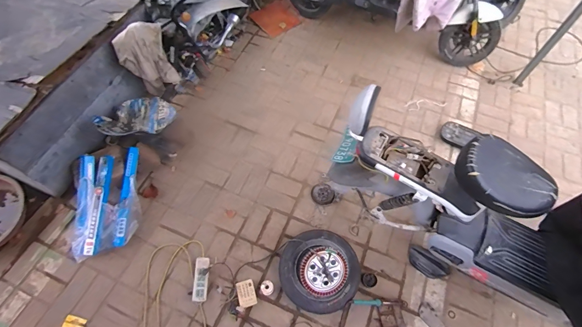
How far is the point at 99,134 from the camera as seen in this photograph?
5.265ft

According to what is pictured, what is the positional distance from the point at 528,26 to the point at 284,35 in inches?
67.29

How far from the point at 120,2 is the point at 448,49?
190.0 cm

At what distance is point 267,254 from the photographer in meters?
1.421

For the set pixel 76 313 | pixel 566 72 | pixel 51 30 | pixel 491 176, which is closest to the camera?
pixel 491 176

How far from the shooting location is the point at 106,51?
1518 mm

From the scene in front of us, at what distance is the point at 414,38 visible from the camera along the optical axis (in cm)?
210.5

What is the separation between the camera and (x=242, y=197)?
156.7cm

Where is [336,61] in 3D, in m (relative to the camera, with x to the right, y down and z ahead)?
(0.302, -0.672, 2.023)

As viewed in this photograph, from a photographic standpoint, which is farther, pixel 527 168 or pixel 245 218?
pixel 245 218

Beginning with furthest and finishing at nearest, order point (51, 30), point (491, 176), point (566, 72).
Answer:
1. point (566, 72)
2. point (51, 30)
3. point (491, 176)

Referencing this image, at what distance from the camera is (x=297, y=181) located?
1.607 m

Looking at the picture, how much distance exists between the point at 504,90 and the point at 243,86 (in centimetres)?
160.9

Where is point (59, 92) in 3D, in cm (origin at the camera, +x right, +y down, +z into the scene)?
(-102.7, -31.5, 135.7)

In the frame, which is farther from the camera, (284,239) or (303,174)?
(303,174)

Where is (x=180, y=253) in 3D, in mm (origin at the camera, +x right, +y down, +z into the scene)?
(-514, 417, 1425)

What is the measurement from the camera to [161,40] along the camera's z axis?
152.0 centimetres

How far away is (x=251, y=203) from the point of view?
1.552 metres

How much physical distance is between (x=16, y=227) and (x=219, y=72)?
1.335m

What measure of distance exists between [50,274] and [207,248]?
704mm

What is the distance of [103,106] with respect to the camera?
159.8 cm

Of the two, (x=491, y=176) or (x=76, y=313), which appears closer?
(x=491, y=176)

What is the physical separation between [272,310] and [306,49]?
1.593 meters
